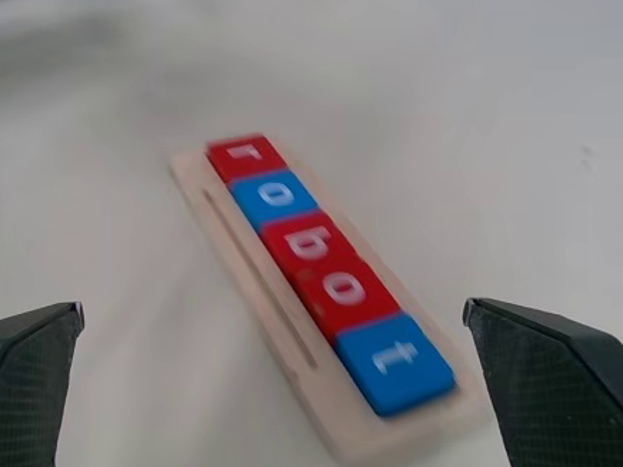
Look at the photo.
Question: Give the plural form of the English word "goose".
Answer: The plural of "goose" is "geese".

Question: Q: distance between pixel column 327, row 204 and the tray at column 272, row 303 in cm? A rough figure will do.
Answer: 6

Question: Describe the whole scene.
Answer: A pale, mostly bare surface fills the view, with a light wooden holder lying diagonally near the middle. The holder carries a row of red and blue tiles with white letters that read "robot". Dark gripper fingers show at the lower left and lower right edges, and the image is somewhat blurry.

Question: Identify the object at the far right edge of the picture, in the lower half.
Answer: It is a dark, ridged gripper finger.

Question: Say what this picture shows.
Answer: A light wooden holder with red and blue letter tiles spelling "robot" lies on a pale surface between two dark gripper fingers.

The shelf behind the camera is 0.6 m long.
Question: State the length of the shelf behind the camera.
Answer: The shelf behind the camera is 0.6 m long.

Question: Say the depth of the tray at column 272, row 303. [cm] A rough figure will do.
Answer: 21

